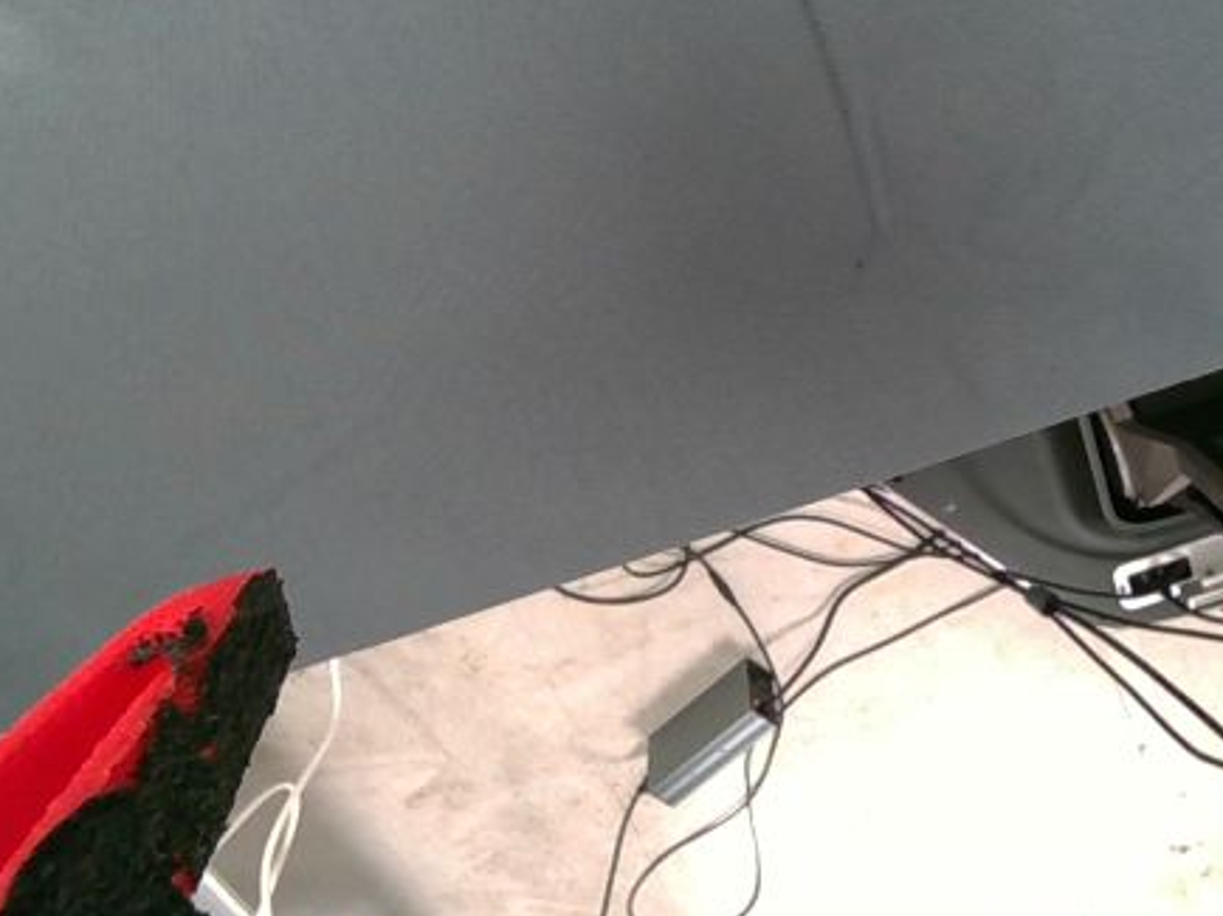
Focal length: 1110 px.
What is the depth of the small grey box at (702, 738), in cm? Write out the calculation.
Actual size: about 23.9 cm
Edges: (645, 786), (771, 681)
Apparent size = sqrt((771 - 645)^2 + (786 - 681)^2) = 164 px
Distance from the camera = focal length * actual size / apparent size = 1110 * 23.9 / 164 = 161.8 cm
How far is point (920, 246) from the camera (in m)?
0.280
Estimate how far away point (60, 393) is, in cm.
28.6
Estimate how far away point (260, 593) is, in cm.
9.0
